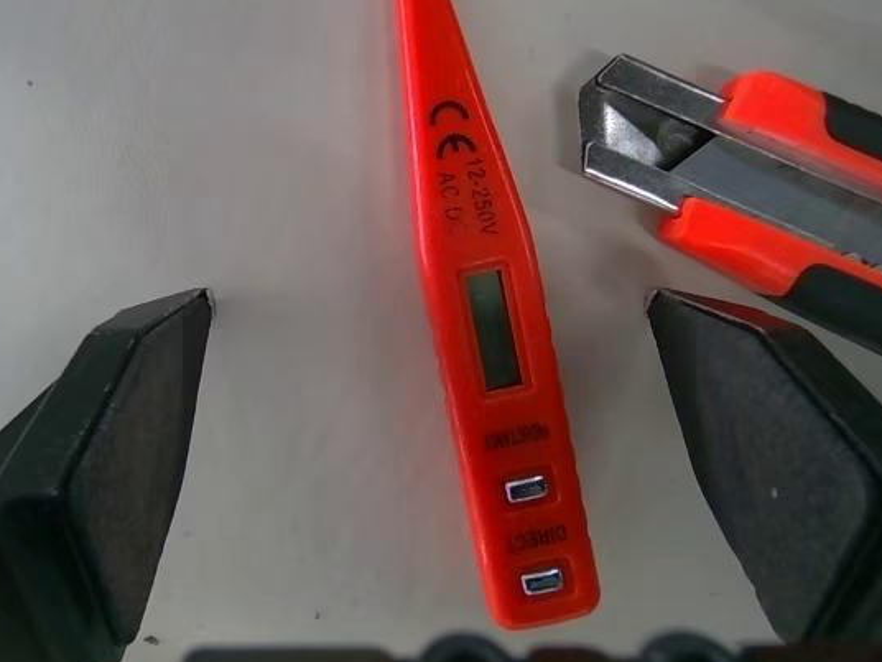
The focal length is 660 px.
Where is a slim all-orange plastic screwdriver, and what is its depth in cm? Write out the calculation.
Location: (487, 300)
Edges: (418, 263), (531, 240)
Apparent span = sqrt((531 - 418)^2 + (263 - 240)^2) = 115 px
Real span: about 1.6 cm
Depth = focal length * real span / apparent span = 660 * 1.6 / 115 = 9.2 cm
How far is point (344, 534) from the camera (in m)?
0.104
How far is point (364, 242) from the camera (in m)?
0.102
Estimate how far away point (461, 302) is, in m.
0.093
